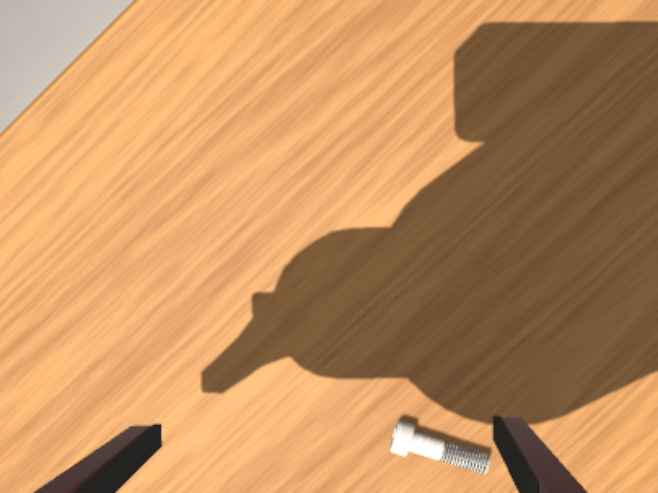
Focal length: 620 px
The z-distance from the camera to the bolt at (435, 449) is 17.4 cm.
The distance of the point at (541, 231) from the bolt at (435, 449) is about 6.9 cm.
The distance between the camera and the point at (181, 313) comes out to 18.8 cm.
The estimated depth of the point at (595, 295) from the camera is 17.3 cm.
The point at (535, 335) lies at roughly 17.6 cm from the camera.
